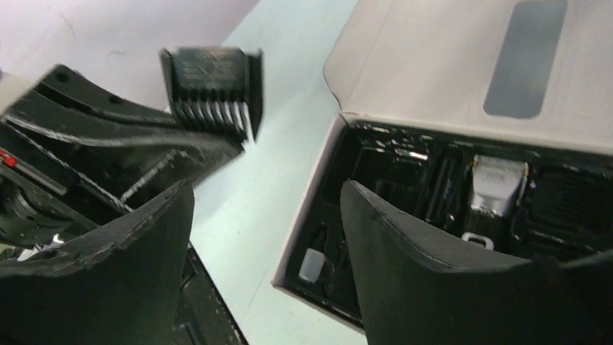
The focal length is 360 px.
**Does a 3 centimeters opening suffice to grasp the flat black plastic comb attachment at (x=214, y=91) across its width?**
No.

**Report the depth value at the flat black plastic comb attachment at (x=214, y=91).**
Around 17.4 centimeters.

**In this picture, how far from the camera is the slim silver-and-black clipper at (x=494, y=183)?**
Around 32.0 centimeters.

